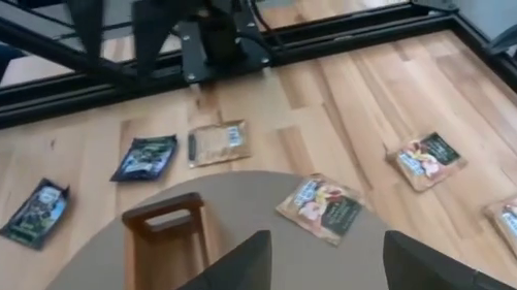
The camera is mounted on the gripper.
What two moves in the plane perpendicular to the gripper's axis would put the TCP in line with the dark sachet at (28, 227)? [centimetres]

left by 30.8 cm, down by 11.2 cm

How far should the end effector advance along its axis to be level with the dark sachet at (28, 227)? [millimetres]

227 mm

